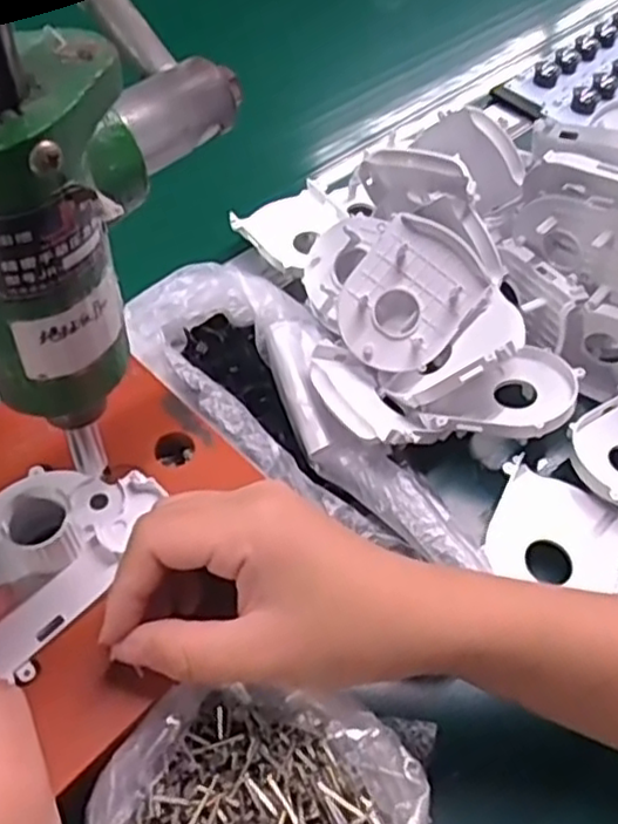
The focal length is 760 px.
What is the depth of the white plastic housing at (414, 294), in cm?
42.1
